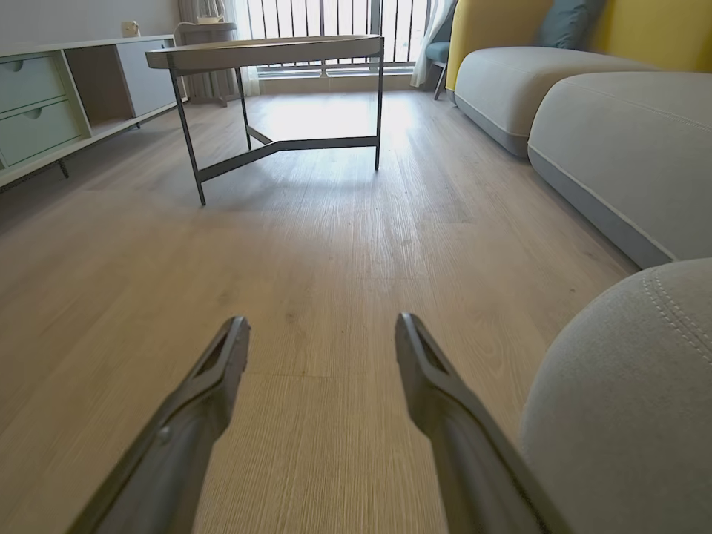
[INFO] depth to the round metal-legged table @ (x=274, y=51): 94 centimeters
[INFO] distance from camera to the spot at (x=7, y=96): 104 centimeters
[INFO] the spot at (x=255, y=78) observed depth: 308 centimeters
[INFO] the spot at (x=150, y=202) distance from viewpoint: 127 centimeters
